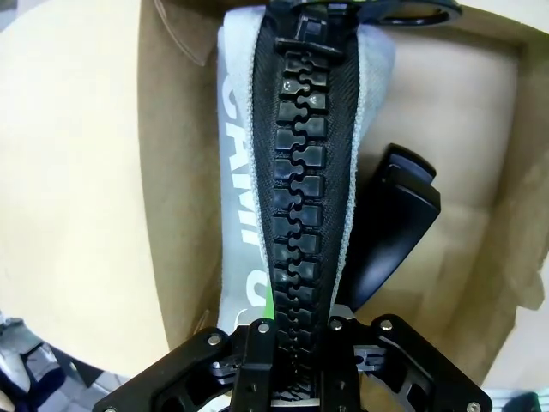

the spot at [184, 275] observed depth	17.9 centimetres
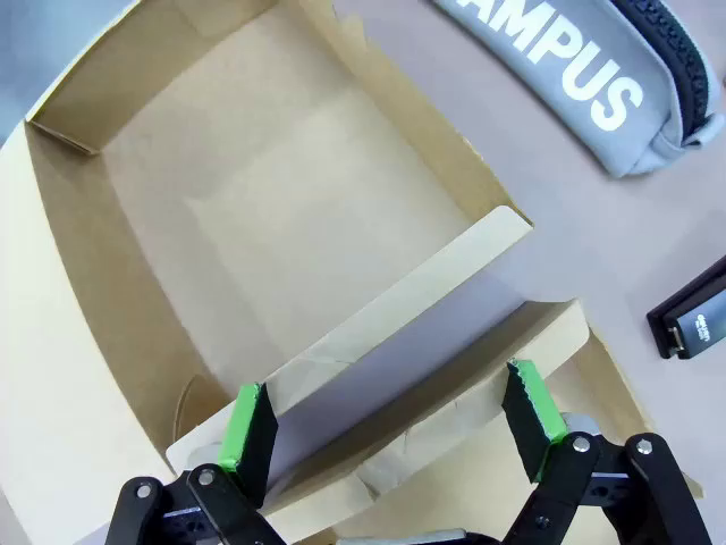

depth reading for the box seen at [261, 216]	24.8 centimetres
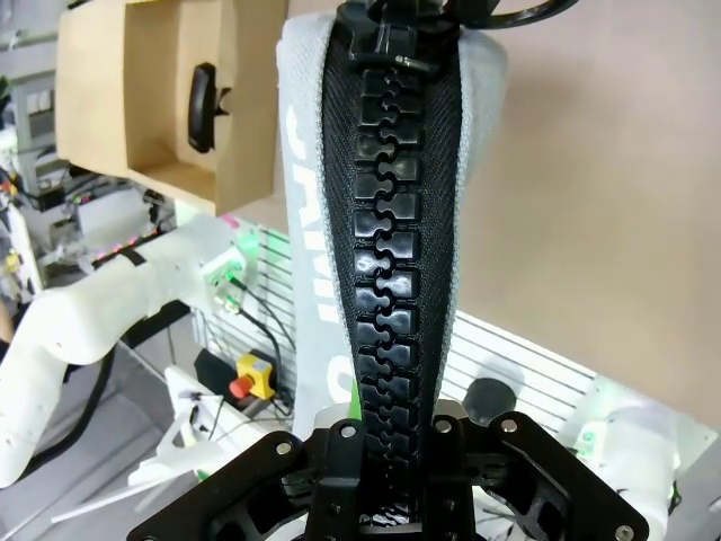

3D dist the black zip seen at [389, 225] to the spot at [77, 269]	266.2 centimetres
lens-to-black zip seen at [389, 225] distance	8.0 centimetres
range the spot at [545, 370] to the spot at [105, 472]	337.3 centimetres
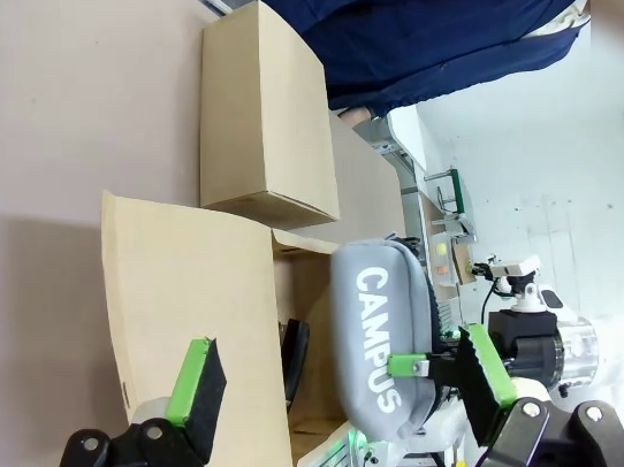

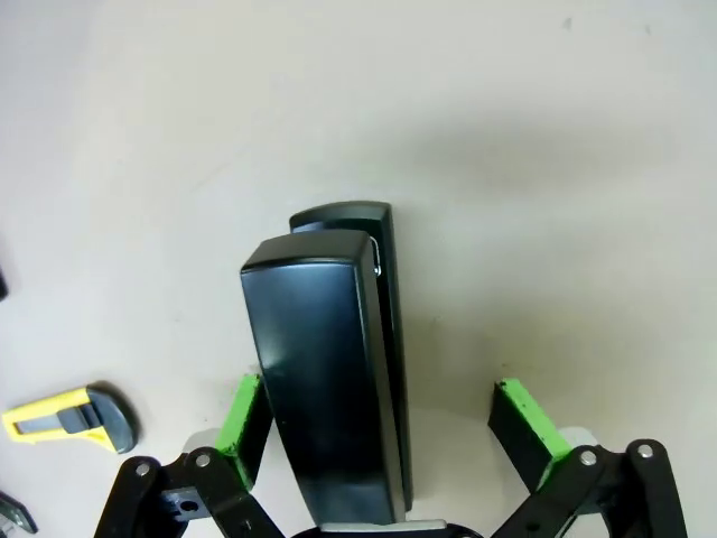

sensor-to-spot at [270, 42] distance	12.7 centimetres
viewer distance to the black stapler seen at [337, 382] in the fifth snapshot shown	9.2 centimetres
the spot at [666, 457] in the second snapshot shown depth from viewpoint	7.7 centimetres
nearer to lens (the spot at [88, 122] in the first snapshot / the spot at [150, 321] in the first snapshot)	the spot at [88, 122] in the first snapshot
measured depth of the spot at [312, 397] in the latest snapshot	9.5 centimetres
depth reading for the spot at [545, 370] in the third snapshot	52.6 centimetres
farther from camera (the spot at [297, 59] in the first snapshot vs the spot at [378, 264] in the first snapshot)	the spot at [378, 264] in the first snapshot
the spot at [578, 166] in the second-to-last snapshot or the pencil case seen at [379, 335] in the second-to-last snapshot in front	the pencil case seen at [379, 335] in the second-to-last snapshot
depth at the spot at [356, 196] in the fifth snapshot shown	13.3 centimetres
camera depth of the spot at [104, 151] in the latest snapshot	14.6 centimetres
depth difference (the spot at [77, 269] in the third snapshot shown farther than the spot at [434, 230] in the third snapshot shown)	202.1 centimetres
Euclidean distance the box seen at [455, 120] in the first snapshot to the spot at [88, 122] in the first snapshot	19.5 centimetres
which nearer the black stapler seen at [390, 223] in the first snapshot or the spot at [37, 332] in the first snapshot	the black stapler seen at [390, 223] in the first snapshot
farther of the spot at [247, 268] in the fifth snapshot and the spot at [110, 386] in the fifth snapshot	the spot at [110, 386] in the fifth snapshot
